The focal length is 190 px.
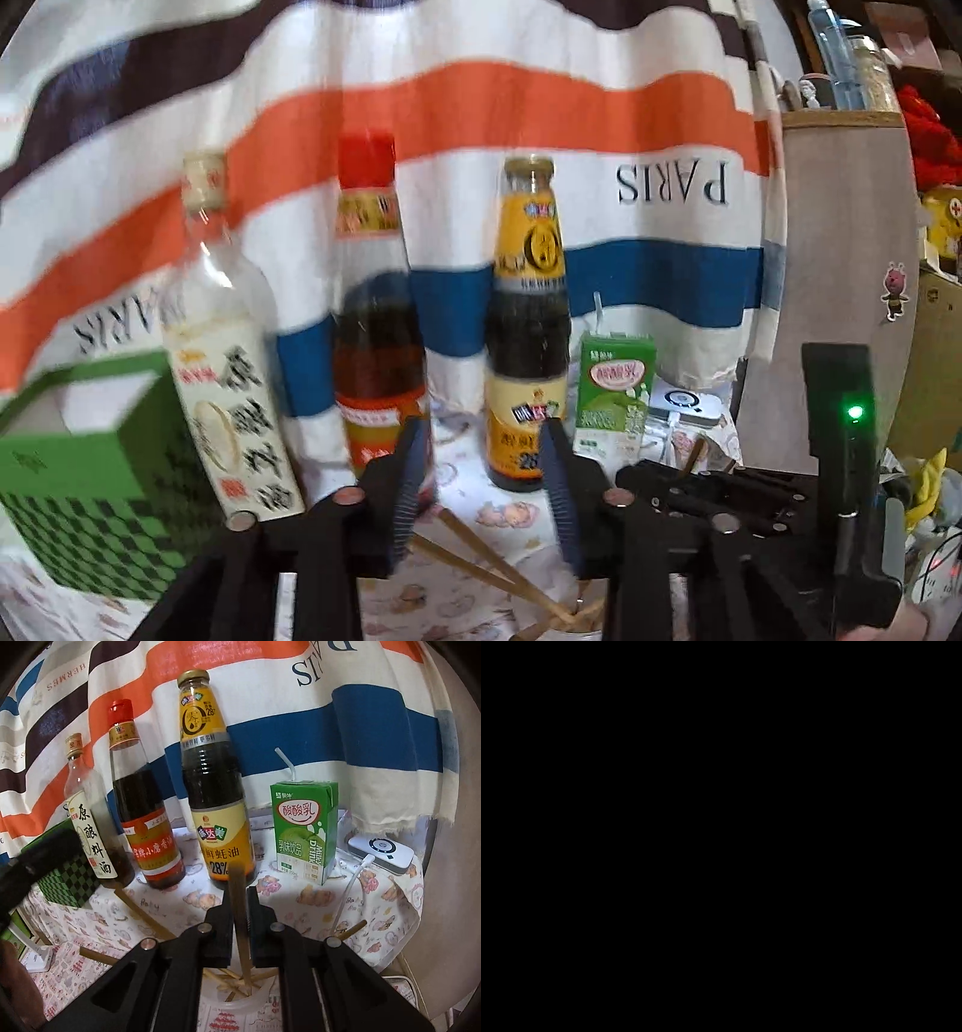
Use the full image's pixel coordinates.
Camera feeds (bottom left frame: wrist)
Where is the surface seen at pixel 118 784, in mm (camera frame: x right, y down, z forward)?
(-142, -71, 176)

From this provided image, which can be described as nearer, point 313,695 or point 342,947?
point 342,947

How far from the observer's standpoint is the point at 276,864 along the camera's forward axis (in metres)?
0.238

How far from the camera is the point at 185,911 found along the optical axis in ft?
0.673

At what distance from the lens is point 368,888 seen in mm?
171

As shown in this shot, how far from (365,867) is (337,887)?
0.145 ft

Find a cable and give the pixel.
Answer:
[368,860]

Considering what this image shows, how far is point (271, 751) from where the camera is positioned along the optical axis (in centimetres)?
18.4

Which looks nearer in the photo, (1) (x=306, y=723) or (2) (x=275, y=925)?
(2) (x=275, y=925)

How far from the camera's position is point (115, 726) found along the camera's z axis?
0.478 ft

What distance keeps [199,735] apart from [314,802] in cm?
12.0

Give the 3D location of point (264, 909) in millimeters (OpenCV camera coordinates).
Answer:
(14, 37, 98)

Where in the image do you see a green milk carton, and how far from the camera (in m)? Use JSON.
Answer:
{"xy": [303, 827], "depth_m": 0.177}

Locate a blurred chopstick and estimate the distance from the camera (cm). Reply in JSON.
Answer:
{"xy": [240, 930], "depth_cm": 9.6}

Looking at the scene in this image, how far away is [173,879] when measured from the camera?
23.2cm

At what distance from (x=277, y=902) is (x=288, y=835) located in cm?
7.3

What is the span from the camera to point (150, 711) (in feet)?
0.589

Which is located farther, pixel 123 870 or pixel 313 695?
pixel 123 870

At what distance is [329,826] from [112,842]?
0.926 feet

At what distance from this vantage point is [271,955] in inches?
2.64
